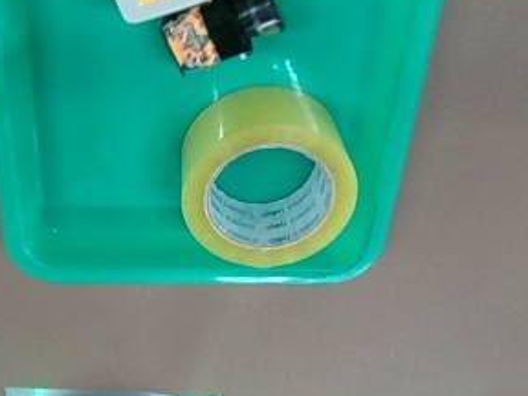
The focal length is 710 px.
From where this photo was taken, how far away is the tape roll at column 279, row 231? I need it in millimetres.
about 480 millimetres
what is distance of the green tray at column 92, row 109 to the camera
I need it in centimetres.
about 46.0 centimetres
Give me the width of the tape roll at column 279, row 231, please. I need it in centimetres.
about 10.6 centimetres
